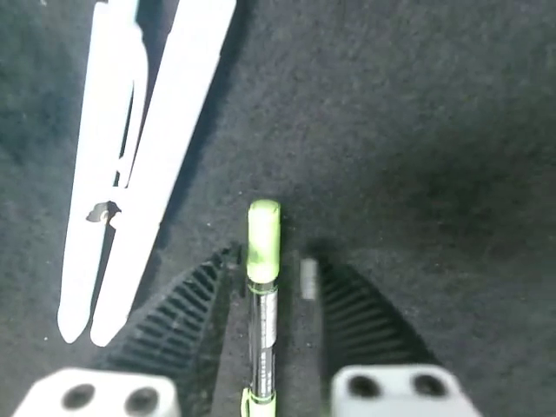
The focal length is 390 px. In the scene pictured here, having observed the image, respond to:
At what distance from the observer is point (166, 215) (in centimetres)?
13.1

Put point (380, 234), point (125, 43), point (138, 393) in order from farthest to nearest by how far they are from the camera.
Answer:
point (380, 234) > point (125, 43) > point (138, 393)

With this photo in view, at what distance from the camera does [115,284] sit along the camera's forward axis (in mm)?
142

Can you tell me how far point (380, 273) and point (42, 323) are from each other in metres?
0.143

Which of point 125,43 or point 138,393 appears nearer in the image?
point 138,393

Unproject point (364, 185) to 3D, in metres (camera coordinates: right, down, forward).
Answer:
(0.023, -0.007, 0.118)

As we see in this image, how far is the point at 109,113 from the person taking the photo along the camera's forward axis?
4.14 inches

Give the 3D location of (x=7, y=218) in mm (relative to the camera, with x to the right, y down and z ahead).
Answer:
(-99, 3, 138)

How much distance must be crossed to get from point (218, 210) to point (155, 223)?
2.0 cm

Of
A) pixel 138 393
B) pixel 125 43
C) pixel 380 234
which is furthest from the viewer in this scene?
pixel 380 234

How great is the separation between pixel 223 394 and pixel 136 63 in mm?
152

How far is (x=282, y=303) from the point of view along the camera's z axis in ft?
0.482

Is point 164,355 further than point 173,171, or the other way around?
point 173,171

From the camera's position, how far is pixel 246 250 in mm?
134

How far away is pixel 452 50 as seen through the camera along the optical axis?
9.6 cm

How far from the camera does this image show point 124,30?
0.094m

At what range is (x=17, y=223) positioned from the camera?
0.456 feet

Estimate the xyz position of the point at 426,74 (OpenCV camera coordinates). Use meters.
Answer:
(0.035, -0.034, 0.100)

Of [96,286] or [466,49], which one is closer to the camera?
[466,49]

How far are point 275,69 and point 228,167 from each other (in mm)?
32

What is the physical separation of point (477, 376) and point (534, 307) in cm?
4.1

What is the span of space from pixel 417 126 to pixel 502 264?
58 millimetres

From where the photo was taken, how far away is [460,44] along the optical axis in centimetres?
9.5
